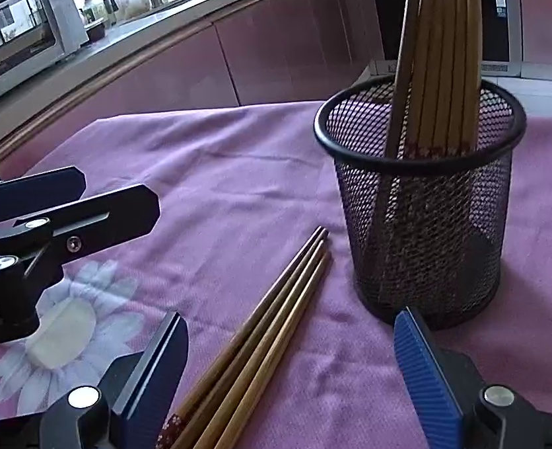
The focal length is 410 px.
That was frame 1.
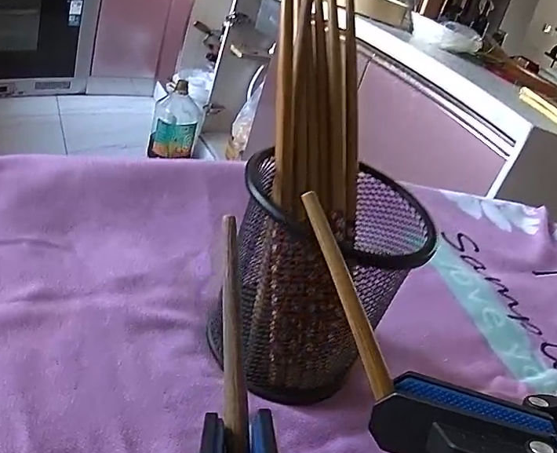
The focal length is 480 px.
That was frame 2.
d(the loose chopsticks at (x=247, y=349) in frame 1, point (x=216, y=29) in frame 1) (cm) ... 106.2
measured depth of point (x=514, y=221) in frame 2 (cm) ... 51.8
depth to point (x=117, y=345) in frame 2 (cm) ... 22.4
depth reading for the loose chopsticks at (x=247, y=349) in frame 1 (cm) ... 20.1
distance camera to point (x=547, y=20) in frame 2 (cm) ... 404.6
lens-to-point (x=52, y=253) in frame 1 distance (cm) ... 11.2
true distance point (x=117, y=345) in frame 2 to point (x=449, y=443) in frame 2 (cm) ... 16.9
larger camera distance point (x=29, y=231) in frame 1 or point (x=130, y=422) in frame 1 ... point (x=29, y=231) in frame 1
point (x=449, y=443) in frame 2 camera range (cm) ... 11.1
